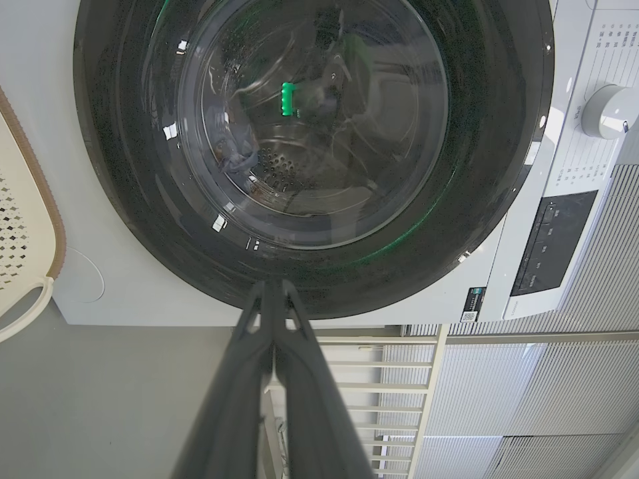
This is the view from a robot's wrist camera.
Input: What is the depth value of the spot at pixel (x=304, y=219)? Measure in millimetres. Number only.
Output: 409
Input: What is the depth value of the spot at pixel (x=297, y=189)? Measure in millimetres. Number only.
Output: 401
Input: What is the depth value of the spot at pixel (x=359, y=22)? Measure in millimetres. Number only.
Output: 311
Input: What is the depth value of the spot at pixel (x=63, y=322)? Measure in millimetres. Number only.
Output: 502
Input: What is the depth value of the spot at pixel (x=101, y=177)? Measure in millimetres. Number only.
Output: 317
